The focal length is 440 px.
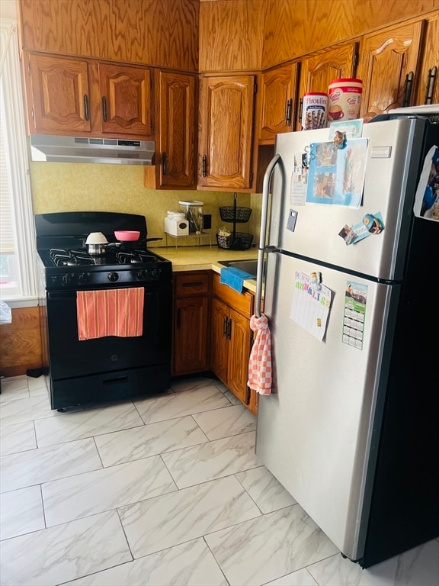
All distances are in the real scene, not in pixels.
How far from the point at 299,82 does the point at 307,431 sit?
6.14 feet

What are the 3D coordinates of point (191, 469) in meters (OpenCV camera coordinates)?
(-0.15, 0.92, 2.31)

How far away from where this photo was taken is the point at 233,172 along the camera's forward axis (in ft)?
9.89

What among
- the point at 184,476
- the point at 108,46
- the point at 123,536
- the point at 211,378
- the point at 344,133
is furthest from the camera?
the point at 211,378

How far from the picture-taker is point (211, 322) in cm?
314

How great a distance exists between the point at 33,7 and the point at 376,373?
2.69 metres

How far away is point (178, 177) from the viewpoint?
3.09 meters

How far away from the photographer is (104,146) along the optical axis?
2.81 m

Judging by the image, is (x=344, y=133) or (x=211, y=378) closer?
(x=344, y=133)

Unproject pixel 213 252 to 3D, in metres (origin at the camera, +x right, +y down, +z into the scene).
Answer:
(-0.04, -0.31, 3.38)

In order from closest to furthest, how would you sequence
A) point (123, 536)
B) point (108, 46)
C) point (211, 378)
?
point (123, 536), point (108, 46), point (211, 378)

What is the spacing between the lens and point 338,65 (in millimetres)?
2180

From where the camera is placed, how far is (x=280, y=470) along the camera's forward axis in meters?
2.11

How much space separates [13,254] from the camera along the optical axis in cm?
320

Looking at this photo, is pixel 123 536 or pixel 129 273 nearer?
pixel 123 536

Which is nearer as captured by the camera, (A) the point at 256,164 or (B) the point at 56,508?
(B) the point at 56,508

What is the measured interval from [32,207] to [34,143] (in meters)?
0.57

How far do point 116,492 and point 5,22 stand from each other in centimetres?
286

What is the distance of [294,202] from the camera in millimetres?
1816

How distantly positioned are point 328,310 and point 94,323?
1539mm

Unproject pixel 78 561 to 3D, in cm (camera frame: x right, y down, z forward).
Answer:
(-56, 106, 176)

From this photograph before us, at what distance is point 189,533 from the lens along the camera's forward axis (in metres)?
1.91

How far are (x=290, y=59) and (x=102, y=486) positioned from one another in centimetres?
251
